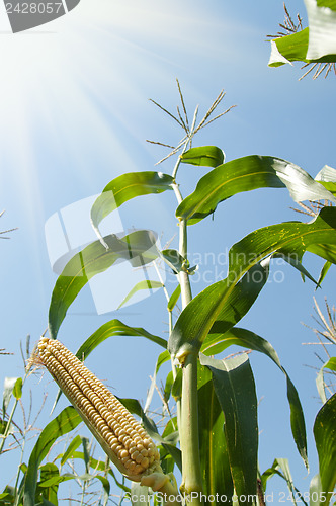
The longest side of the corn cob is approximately 18.5 cm.
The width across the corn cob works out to 4.1 cm.
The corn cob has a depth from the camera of 56.8 cm.
